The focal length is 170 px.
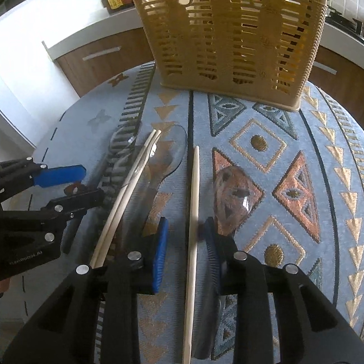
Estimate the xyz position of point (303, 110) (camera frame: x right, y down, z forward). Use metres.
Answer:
(0.145, -0.087, 0.157)

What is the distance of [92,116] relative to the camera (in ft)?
0.704

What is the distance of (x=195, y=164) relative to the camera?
149 mm

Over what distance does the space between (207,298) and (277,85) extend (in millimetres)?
208

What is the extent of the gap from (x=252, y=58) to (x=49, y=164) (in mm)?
287

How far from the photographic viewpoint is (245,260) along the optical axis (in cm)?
7.1

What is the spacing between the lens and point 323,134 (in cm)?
14.0

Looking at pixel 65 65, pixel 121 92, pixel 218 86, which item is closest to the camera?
pixel 218 86

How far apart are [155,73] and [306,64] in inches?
8.44

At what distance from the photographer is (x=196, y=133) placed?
0.165m

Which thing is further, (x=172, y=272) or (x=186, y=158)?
(x=186, y=158)

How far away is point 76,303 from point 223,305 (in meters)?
0.102

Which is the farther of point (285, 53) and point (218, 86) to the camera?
point (218, 86)

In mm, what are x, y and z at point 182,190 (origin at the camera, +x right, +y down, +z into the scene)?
(0, 7, 144)

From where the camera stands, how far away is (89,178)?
6.66 inches

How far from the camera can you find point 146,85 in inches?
8.61

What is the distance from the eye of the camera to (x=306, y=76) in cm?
11.2

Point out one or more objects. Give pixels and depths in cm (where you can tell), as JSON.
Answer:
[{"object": "single chopstick", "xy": [192, 224], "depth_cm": 13.0}, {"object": "patterned table", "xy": [328, 252]}, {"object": "slatted utensil basket", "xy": [230, 48], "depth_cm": 12.4}]
